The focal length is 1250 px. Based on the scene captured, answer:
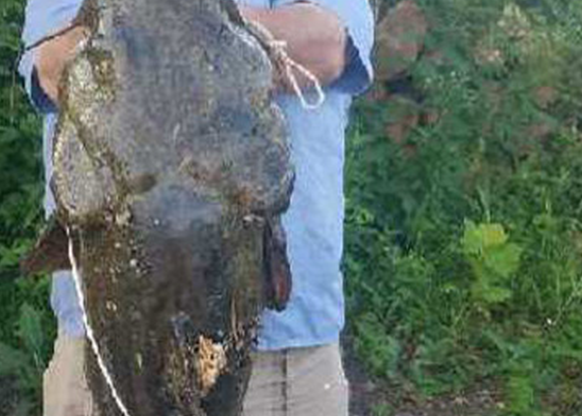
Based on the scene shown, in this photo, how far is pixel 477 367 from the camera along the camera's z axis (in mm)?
5389

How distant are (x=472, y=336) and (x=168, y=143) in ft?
12.9

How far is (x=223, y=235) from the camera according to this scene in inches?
71.9

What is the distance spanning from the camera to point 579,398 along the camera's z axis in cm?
520

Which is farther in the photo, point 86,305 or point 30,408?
point 30,408

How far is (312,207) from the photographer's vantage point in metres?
2.62

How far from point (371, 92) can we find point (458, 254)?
2.96ft

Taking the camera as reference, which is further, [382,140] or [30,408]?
[382,140]

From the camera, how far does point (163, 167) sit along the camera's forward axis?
1.80 m

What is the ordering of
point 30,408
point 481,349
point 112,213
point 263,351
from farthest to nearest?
point 481,349 > point 30,408 > point 263,351 > point 112,213

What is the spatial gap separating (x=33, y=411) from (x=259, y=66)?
3.13 metres

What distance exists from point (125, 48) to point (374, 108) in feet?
13.9

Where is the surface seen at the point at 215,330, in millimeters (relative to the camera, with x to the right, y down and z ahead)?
(-113, 183, 1869)

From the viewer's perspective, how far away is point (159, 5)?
71.5 inches

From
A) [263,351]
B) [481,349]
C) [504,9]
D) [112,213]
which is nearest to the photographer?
[112,213]

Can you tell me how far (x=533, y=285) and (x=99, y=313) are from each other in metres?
4.12

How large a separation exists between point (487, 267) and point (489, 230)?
0.17 meters

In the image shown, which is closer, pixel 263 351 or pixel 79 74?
pixel 79 74

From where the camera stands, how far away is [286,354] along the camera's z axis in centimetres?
278

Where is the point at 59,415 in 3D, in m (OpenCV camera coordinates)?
(-0.53, 0.47, 2.81)

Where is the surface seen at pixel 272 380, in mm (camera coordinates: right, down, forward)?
(-41, 385, 2787)

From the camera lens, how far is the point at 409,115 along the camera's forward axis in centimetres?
605

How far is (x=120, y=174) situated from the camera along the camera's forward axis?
180 centimetres
